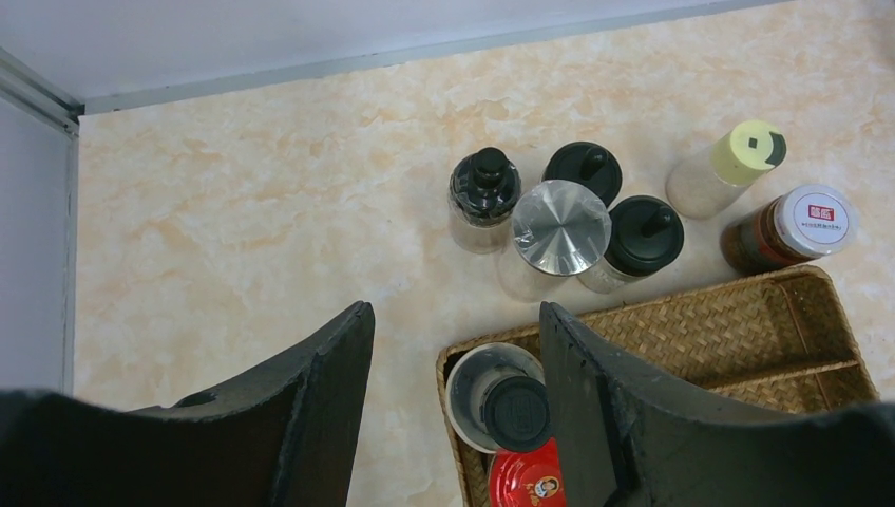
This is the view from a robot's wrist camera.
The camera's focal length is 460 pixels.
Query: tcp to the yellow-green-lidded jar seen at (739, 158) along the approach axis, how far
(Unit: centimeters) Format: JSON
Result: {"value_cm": 22.2}
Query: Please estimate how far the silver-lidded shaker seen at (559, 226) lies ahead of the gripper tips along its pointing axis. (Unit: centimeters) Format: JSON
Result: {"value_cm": 13.5}
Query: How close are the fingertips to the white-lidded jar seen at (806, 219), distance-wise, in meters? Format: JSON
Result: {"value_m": 0.373}
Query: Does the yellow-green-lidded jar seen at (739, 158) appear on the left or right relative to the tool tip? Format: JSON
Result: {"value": "right"}
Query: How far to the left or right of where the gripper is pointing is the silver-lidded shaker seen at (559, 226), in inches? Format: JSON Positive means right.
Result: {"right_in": 2.8}
